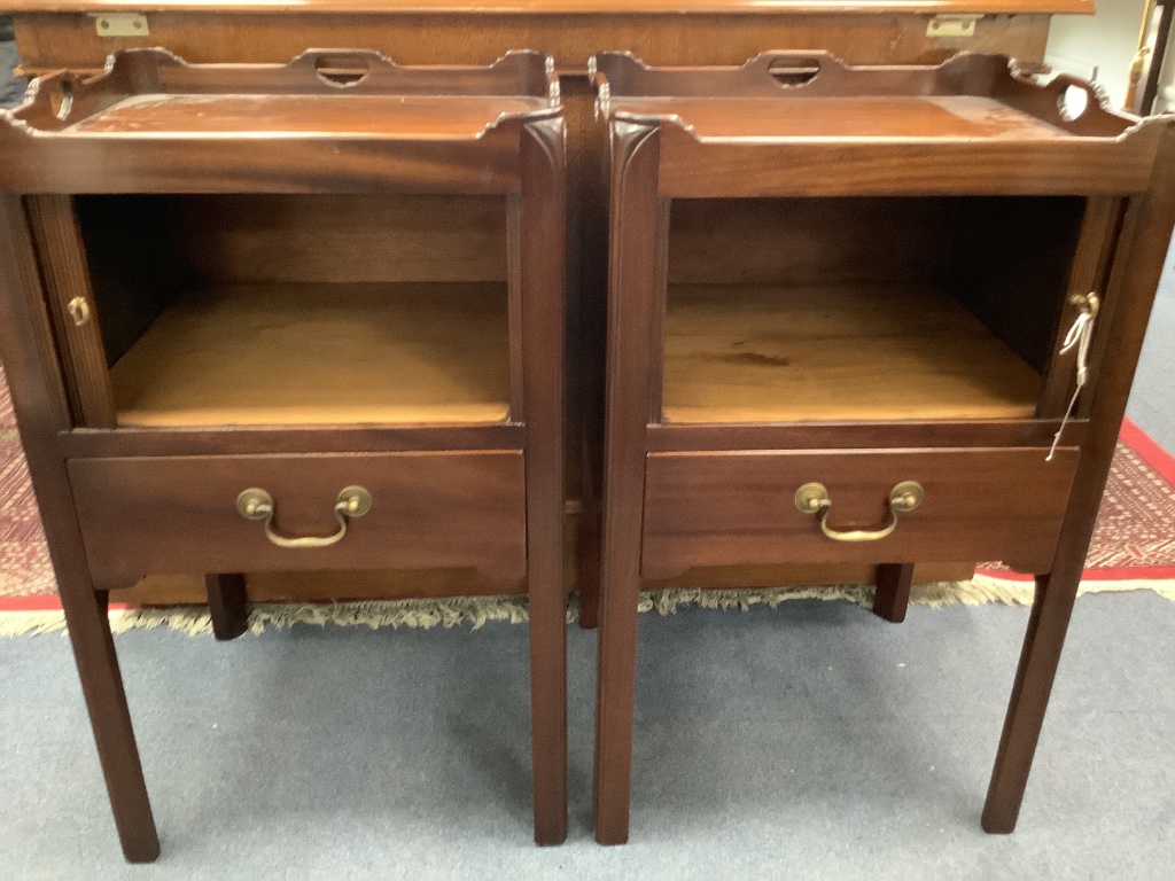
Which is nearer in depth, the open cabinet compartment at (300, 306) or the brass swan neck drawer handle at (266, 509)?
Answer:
The brass swan neck drawer handle
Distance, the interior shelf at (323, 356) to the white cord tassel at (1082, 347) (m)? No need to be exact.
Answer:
0.6 m
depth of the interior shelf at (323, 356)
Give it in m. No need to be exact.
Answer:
1.3 m
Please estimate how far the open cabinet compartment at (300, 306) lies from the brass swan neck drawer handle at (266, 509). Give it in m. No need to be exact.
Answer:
0.3 m
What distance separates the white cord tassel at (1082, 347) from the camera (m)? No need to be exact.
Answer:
1.2 m
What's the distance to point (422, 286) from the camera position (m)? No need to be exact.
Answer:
1.5 m
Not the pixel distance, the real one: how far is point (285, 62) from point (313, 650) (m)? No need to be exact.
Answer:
0.6 m
